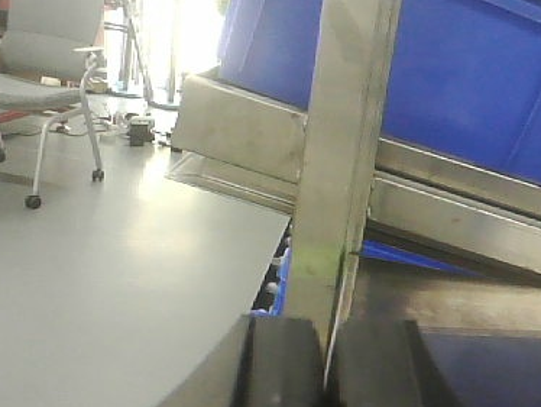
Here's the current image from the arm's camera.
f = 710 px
The depth of the point at 363,203 is 62.0 cm.
From the look of it, the point at 502,97 is 69.9 cm from the camera.
As the crow flies, the point at 337,16 to the point at 502,97 is 21.8 cm.
From the viewpoint of this photo, the point at 337,16 is 57.8 cm away.
The scene depth at the point at 128,354 is 169.4 cm.
The distance between the camera and the point at 528,233 comes out to 62.0 cm.
From where the picture was taken, the point at 290,332 is about 11.2 cm away.
